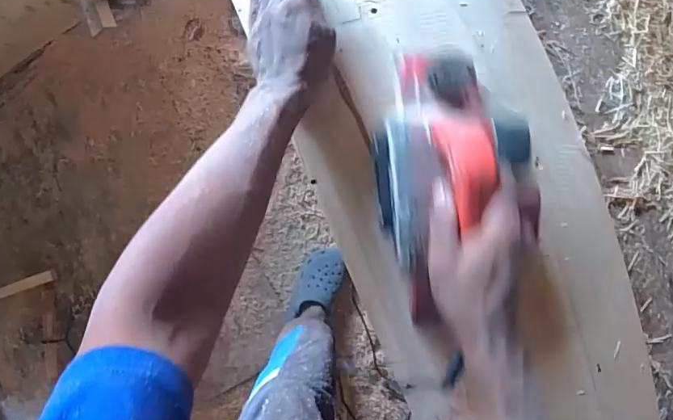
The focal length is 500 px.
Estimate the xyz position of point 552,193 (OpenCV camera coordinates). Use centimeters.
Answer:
(23.7, -2.2, 51.0)

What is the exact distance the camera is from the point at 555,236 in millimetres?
509

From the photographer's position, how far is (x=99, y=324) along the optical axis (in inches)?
10.43

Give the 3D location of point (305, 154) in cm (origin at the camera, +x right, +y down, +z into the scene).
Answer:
(-3.2, -5.8, 52.0)

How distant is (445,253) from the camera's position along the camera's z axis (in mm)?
366

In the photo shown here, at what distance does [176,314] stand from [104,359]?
0.194 feet

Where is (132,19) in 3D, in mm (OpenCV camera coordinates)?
(-578, -551, 1251)

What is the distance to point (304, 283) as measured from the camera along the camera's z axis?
1284 mm

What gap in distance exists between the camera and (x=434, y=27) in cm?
51.1

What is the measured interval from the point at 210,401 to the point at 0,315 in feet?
2.48

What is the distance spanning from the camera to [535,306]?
0.50 meters

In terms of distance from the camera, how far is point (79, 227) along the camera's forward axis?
1.29 meters

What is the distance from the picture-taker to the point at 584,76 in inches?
21.51

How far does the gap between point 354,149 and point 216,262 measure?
0.717ft

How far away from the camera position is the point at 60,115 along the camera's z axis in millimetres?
1271
